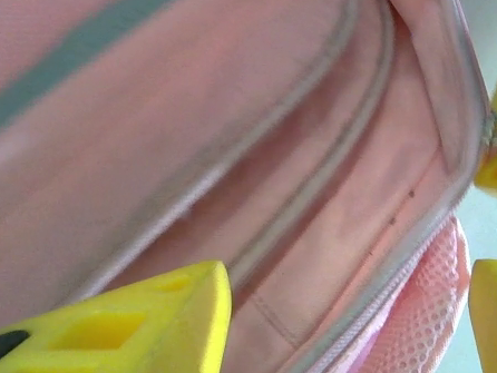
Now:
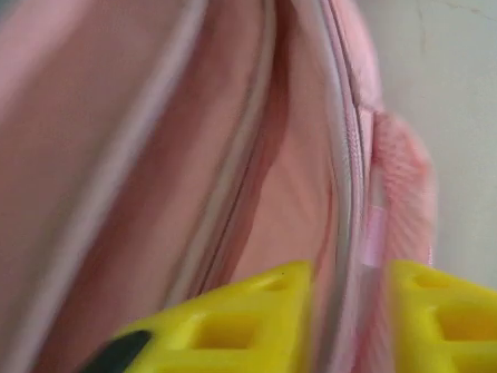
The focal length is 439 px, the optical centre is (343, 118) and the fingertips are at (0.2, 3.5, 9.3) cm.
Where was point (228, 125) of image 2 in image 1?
[312, 164]
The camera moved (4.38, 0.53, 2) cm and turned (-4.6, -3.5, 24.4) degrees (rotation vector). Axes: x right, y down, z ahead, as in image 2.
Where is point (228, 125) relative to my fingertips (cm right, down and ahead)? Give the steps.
Match in image 1: (312, 164)
Lens distortion: small
Corrected for the turn = (312, 164) rotated by (4.6, 3.5, -24.4) degrees = (352, 133)
Disparity in x = 352 - 228 = 124 px
Pixels from centre = 352 - 343 = 9 px
Depth = (focal length * move right - pixels from centre * move ahead) / disparity = (439 * 4.38 - 9 * 2) / 124 = (1922.82 - 18) / 124 = 1904.82 / 124 = 15.4 cm
Right of the camera = (x - centre x) * depth / focal length = (228 - 343) * 15.4 / 439 = -4.0 cm
Down from the camera = (y - centre y) * depth / focal length = (125 - 118) * 15.4 / 439 = 0.2 cm
Offset = (right, down, depth) - fingertips = (-4.0, 0.2, 15.4) - (0.2, 3.5, 9.3) = (-4.2, -3.3, 6.1) cm
Between the fingers? no
